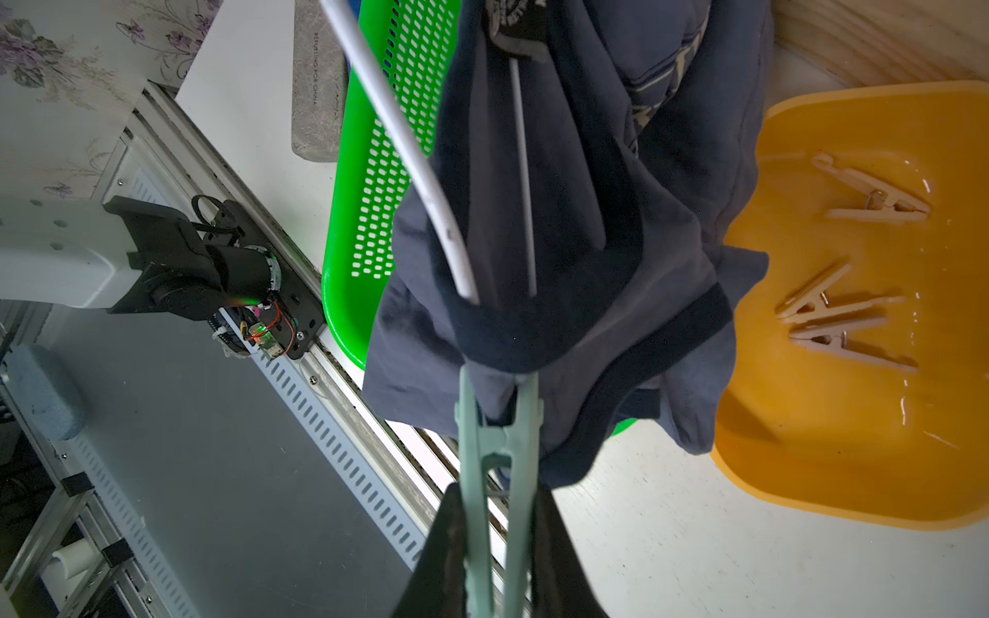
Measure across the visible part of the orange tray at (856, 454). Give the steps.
Real size: about 25.0 cm
Edge pixels: (850, 90), (850, 518)
Size in pixels = 518 - 90 = 428 px
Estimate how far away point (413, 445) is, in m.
0.374
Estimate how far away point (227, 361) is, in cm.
44.4
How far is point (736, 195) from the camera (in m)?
0.198
